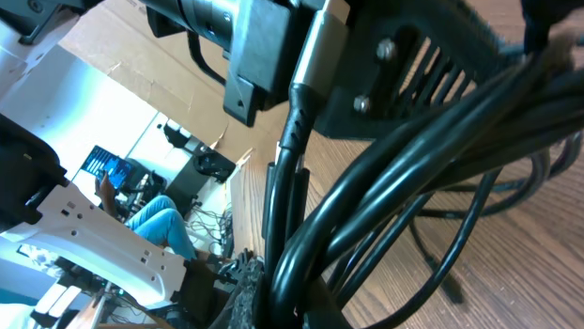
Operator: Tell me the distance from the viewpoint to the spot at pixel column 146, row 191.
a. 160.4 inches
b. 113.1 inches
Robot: b
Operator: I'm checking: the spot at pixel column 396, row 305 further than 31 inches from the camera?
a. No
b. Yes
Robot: a
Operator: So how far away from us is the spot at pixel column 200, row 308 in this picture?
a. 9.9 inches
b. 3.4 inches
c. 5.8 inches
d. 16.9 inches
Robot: d
